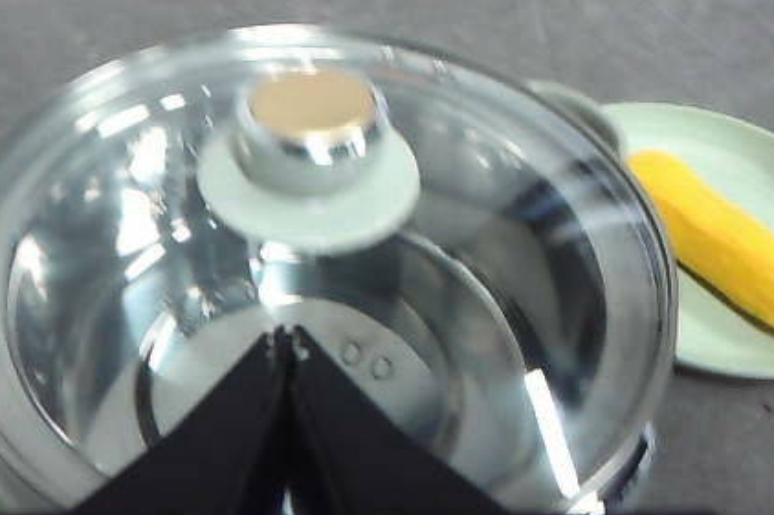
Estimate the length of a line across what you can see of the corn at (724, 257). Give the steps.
Real span ≈ 4.2 cm
Opposite edges: (704, 284), (755, 218)
Span in the image = √((755 − 704)² + (284 − 218)²) = 83 px
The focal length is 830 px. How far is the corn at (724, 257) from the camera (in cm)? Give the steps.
Depth = focal length × real span / span in the image = 830 × 4.2 / 83 = 42.0 cm
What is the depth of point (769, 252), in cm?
41.7
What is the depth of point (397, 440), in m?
0.09
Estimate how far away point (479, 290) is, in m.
0.33
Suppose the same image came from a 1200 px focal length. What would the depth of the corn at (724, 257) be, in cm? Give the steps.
Depth = focal length × real span / span in the image = 1200 × 4.2 / 83 = 60.7 cm
